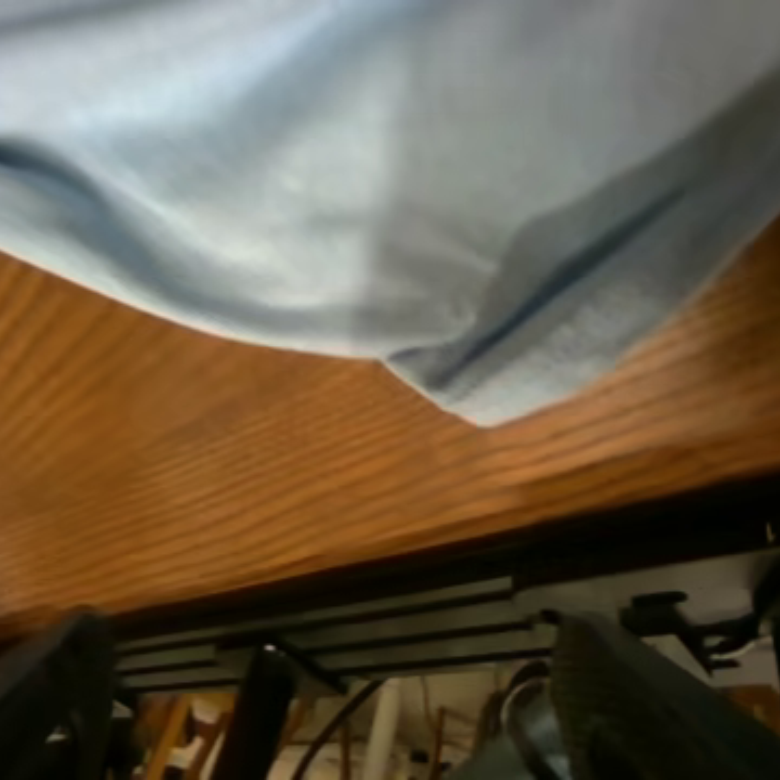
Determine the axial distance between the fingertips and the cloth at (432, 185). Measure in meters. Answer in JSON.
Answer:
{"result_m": 0.099}
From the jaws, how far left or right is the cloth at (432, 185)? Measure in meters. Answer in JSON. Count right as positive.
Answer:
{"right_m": 0.023}
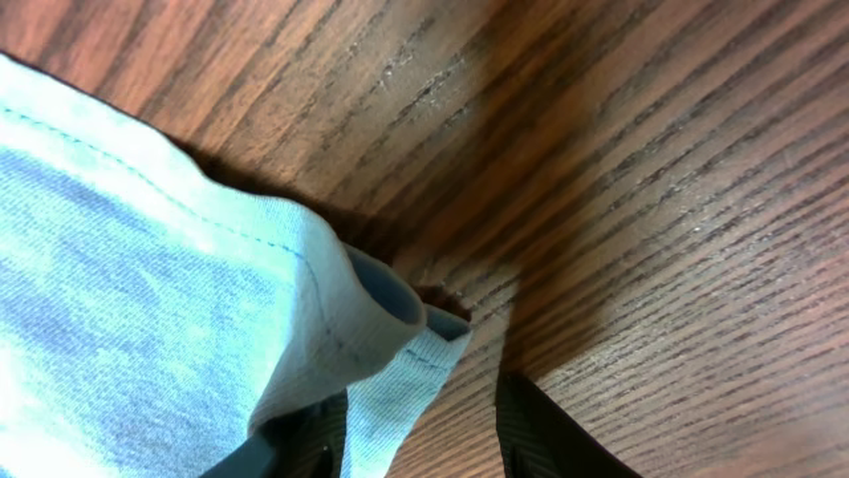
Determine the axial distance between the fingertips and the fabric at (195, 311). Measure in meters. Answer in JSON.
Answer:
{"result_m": 0.006}
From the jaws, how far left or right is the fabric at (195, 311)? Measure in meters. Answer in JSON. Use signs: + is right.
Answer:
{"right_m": -0.049}
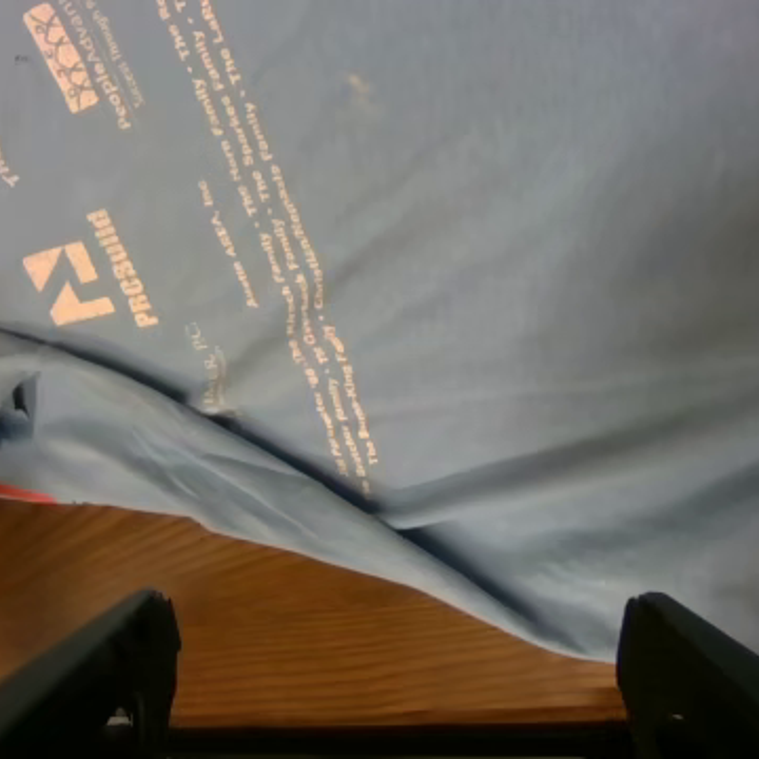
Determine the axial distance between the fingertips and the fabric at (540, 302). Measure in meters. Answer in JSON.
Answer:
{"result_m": 0.167}
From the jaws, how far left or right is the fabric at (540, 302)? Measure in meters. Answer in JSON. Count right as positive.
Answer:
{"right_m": 0.051}
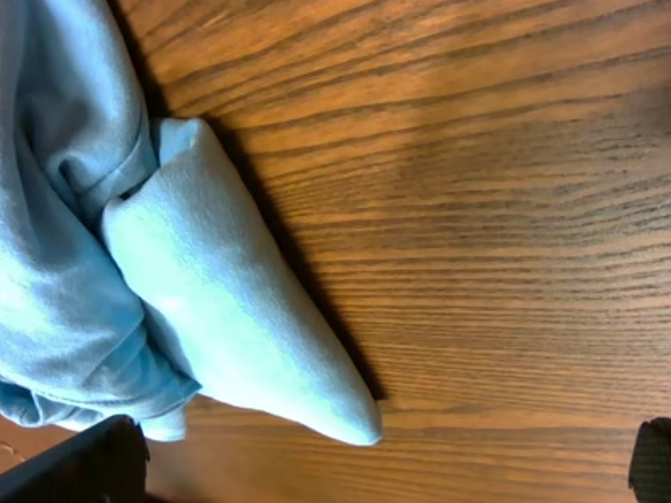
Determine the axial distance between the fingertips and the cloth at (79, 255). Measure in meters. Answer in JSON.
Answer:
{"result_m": 0.092}
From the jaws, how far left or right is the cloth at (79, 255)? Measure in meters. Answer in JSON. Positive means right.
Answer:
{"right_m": -0.108}
